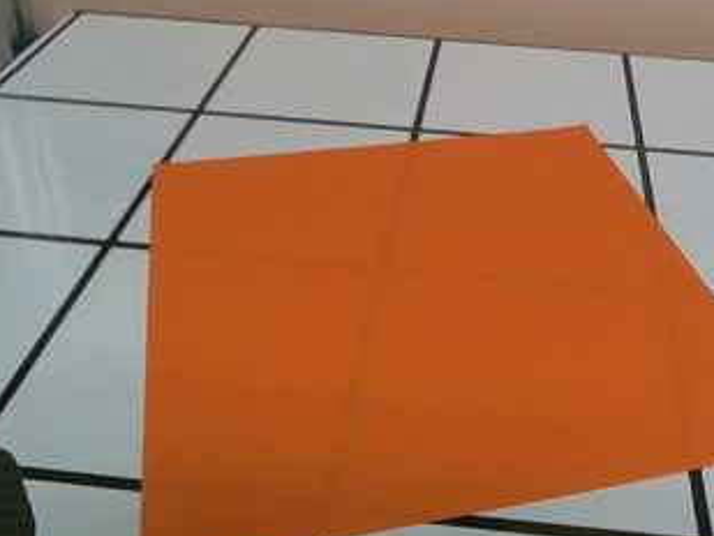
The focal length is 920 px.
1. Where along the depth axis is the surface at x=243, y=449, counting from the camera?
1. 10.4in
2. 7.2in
1.
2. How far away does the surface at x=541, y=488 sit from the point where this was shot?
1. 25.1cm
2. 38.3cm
1.
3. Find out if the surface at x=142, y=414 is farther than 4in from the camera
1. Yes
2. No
1.
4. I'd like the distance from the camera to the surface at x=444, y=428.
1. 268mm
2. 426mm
1.
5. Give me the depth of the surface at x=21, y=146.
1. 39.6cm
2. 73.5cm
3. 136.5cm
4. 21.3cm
1.
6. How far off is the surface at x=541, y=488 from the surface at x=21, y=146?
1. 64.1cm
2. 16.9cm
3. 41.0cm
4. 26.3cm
4.
